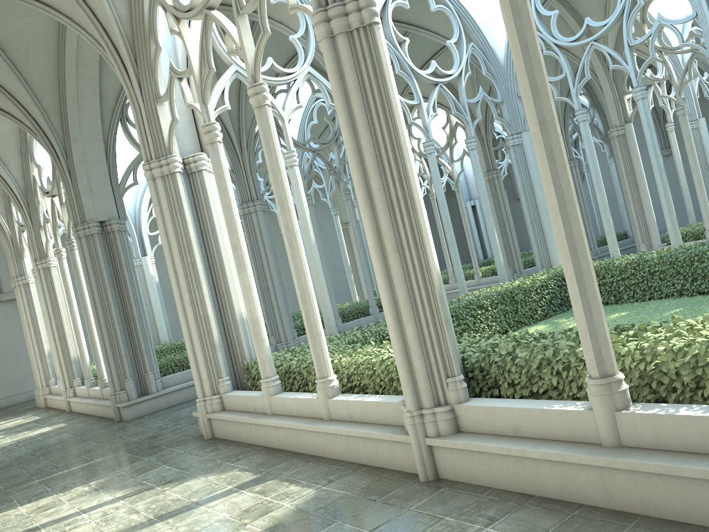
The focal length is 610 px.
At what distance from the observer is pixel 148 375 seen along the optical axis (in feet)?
41.5

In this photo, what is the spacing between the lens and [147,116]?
8.84m

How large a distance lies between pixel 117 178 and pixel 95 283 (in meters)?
2.37

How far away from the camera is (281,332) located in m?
14.8

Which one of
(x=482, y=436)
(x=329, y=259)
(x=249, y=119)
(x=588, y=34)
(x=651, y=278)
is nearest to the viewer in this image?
(x=482, y=436)

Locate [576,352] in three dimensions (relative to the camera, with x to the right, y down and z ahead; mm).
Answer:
(1656, 643, 4582)

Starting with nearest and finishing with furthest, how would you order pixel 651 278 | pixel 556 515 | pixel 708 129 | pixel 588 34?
pixel 556 515 < pixel 651 278 < pixel 588 34 < pixel 708 129

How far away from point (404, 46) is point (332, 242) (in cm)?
1997

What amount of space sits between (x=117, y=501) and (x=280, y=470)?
1.89 m

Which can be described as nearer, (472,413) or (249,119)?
(472,413)

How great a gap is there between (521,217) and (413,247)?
31576 millimetres

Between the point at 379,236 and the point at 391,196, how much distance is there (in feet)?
1.16

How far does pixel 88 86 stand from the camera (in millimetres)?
12206

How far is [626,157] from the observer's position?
16.8 metres

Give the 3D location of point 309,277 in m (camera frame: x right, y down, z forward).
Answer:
(-0.49, 0.13, 6.72)

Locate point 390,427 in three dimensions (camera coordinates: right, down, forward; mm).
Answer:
(337, 1499, 5694)

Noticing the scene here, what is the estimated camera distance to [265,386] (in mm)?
7596

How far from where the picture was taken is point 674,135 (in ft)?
61.4

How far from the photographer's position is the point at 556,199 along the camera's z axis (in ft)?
13.1

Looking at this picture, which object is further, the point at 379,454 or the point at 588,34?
the point at 588,34

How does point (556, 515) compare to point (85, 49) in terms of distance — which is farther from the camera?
point (85, 49)

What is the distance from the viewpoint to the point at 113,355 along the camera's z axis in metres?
12.5

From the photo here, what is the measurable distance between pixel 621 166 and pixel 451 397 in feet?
45.8
